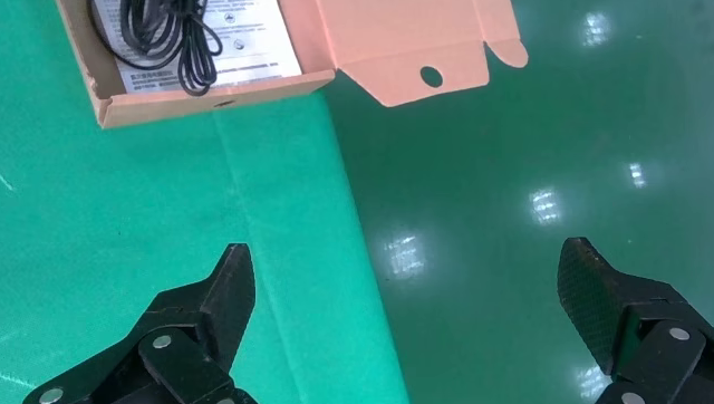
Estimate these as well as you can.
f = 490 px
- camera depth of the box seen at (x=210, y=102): 15.3 in
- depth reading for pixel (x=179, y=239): 14.9 in
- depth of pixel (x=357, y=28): 18.5 in
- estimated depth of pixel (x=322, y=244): 17.4 in
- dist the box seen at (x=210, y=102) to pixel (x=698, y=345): 14.3 in
